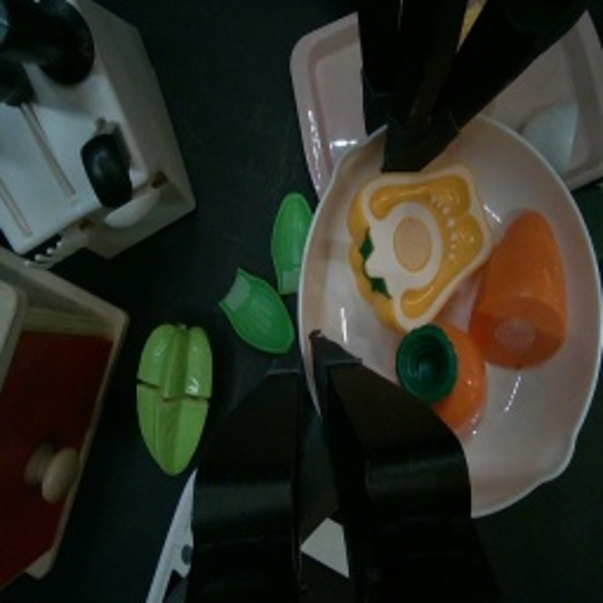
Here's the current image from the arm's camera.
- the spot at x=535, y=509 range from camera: 0.266 m
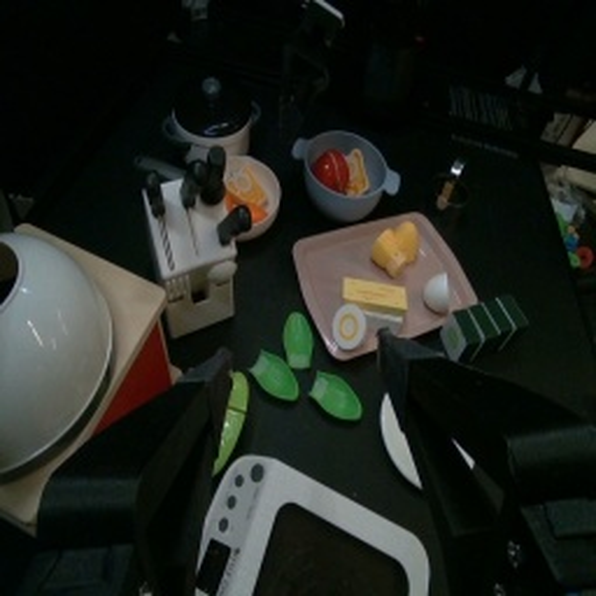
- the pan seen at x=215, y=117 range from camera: 0.544 m
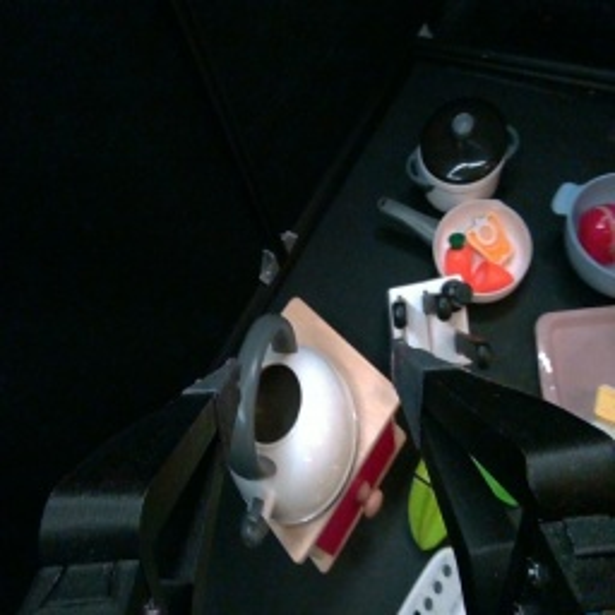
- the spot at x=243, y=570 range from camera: 0.439 m
